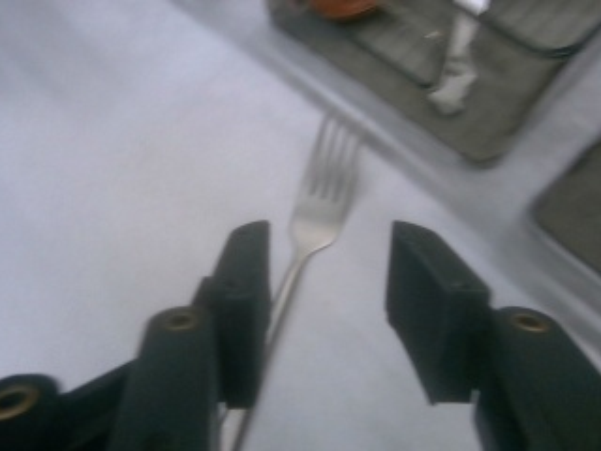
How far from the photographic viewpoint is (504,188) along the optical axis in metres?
0.184

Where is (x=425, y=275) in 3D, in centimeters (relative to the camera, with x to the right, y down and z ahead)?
(2.4, 1.0, 8.0)

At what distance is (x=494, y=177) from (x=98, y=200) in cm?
19.6

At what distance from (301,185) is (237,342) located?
13.3cm

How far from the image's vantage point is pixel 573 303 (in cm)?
16.5

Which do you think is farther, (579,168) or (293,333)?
(293,333)

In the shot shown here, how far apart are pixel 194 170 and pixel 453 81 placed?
0.134m

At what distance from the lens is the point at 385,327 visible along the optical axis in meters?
0.172

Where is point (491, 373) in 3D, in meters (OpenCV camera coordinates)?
(0.030, 0.023, 0.065)

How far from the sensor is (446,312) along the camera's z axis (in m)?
0.072

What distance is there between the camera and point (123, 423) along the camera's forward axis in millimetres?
48

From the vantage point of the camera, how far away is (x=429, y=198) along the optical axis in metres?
0.188

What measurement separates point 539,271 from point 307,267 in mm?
98

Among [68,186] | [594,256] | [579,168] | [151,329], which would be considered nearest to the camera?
[151,329]

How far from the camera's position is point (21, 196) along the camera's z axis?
0.219 meters

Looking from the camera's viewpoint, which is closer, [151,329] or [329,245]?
[151,329]

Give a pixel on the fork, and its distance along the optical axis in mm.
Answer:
[318, 213], 192 mm

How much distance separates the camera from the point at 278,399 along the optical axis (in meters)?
0.169
